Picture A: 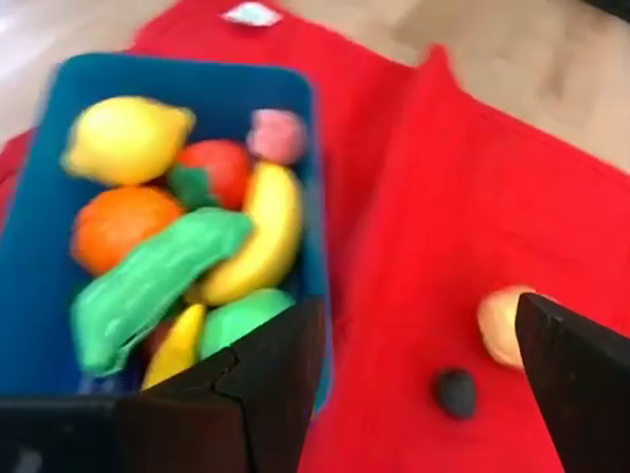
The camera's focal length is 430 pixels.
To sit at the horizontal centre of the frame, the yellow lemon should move right.
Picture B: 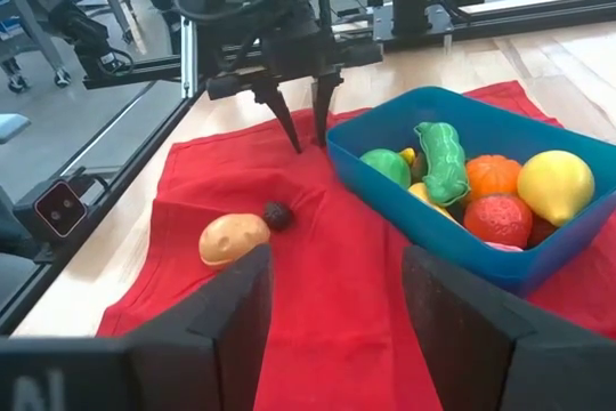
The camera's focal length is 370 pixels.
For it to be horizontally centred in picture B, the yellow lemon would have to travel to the left.
